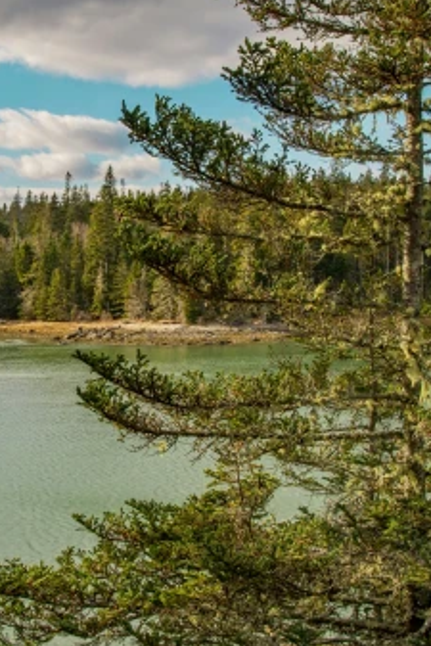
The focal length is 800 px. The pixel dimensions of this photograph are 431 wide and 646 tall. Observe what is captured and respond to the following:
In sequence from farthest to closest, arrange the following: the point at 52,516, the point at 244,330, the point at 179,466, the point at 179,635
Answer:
the point at 179,466, the point at 52,516, the point at 244,330, the point at 179,635

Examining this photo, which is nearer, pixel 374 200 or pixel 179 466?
pixel 374 200

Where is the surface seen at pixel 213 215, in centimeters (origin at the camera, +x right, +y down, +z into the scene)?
(-3, -81, 607)

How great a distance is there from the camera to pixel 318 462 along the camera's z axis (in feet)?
20.2

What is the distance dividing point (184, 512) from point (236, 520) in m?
0.48

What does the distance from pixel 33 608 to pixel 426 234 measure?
4.19 meters

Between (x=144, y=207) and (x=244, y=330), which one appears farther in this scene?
(x=244, y=330)

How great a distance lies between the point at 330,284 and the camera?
6.35 meters

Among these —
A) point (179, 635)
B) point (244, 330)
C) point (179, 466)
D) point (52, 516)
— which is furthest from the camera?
point (179, 466)

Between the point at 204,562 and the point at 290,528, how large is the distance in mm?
1300

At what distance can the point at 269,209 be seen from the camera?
6239 mm

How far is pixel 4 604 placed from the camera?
19.6ft

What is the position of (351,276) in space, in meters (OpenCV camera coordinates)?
(1.27, -0.45, 7.94)

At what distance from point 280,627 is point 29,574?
1982 millimetres

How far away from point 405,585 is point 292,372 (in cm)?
165

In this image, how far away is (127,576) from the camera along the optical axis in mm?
6136

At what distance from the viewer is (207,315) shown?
21.3ft

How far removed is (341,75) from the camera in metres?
6.03

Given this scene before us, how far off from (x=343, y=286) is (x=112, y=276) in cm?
7108

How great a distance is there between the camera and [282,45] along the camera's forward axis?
5.86 meters

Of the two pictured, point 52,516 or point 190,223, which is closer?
point 190,223

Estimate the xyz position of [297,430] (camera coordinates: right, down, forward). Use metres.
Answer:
(0.59, 0.79, 6.11)

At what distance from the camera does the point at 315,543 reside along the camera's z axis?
599cm
